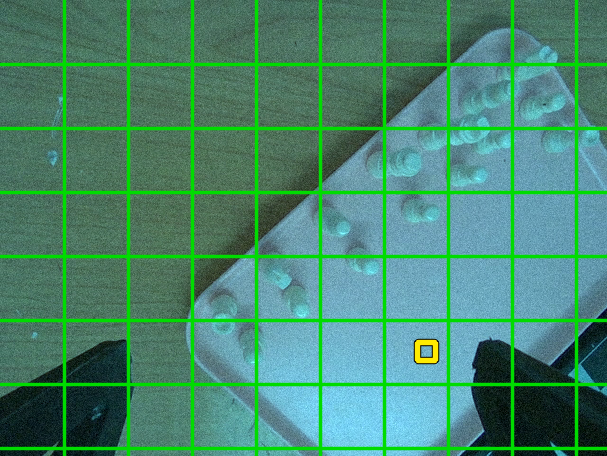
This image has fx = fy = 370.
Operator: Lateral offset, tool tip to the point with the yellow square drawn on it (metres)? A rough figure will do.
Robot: 0.09 meters to the right
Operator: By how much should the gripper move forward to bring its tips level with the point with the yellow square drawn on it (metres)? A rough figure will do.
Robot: 0.14 meters
